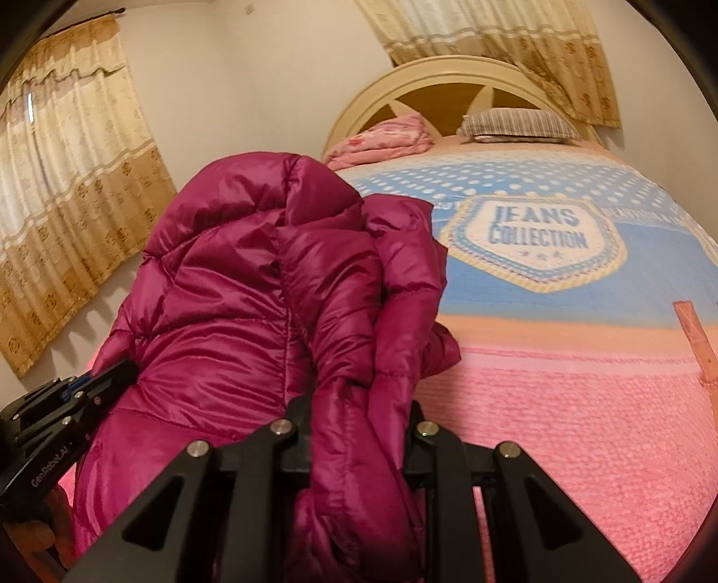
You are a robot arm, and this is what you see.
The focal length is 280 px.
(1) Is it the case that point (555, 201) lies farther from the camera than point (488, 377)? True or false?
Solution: True
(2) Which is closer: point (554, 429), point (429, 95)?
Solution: Point (554, 429)
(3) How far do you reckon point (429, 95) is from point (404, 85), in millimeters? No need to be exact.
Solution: About 158 millimeters
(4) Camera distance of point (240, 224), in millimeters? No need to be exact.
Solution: About 138 millimeters
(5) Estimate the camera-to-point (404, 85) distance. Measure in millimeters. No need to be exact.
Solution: About 1193 millimeters
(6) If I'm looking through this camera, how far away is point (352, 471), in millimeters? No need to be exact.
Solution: About 61 millimeters
